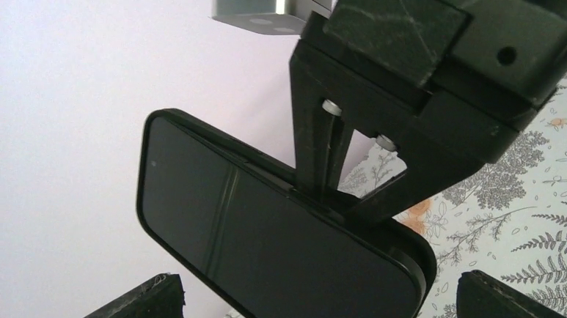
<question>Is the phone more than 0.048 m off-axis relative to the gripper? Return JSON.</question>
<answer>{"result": false}</answer>
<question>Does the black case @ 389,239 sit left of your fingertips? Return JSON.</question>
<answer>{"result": false}</answer>
